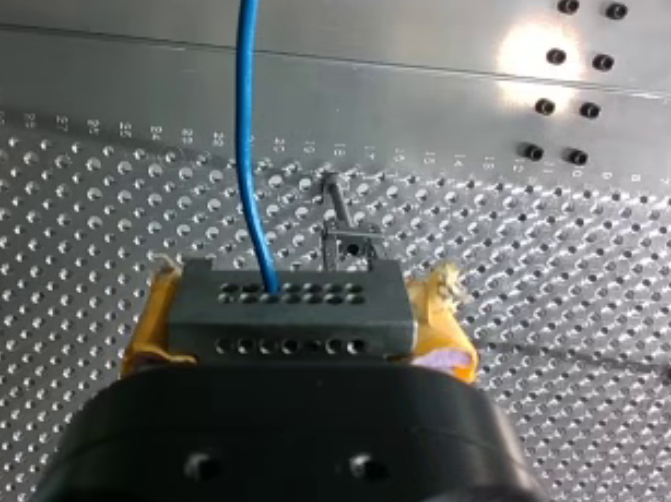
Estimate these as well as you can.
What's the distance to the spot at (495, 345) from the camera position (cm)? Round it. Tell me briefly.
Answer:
The spot at (495, 345) lies at roughly 50 centimeters from the camera.
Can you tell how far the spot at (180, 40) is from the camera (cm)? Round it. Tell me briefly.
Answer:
Relative to the camera, the spot at (180, 40) sits at a depth of 40 centimeters.
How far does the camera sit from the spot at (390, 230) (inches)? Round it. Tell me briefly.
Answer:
Looking through the camera, the spot at (390, 230) is about 18 inches away.
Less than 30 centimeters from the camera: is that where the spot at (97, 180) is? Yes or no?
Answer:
no
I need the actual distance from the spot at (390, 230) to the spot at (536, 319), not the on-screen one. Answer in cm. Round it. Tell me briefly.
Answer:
Going straight from the spot at (390, 230) to the spot at (536, 319) covers 13 centimeters.
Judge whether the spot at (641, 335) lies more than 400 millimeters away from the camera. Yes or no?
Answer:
yes
